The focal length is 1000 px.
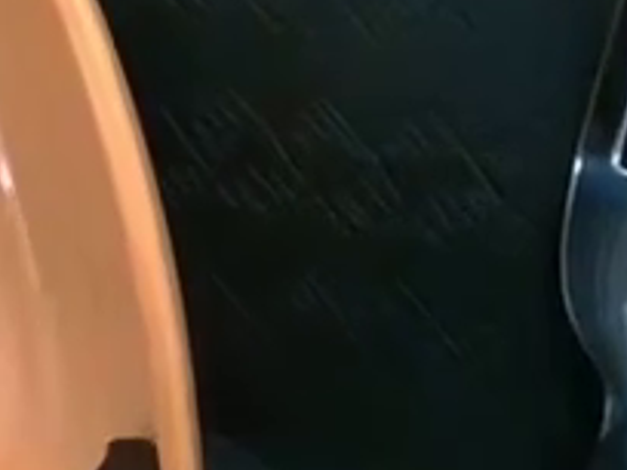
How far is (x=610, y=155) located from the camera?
4.89 inches

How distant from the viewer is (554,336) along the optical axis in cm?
12.8

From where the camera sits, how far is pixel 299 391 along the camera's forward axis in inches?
5.22

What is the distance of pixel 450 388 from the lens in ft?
0.427

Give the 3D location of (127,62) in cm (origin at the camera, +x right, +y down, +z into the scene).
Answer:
(-2.5, -2.3, 13.1)

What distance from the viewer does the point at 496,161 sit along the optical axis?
0.126 m

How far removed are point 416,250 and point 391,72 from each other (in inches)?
0.86

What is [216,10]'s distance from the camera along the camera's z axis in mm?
129

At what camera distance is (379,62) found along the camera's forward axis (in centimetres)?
12.7

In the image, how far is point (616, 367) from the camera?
127 millimetres

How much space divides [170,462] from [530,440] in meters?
0.053

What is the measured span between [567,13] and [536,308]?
3.4 cm

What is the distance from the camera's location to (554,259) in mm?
127

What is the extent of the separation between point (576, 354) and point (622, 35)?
0.037 metres

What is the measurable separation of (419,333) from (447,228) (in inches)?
0.53

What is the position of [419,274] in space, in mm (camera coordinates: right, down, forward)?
(12, 5, 129)

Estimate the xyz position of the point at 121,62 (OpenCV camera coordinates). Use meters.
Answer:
(-0.025, -0.023, 0.131)
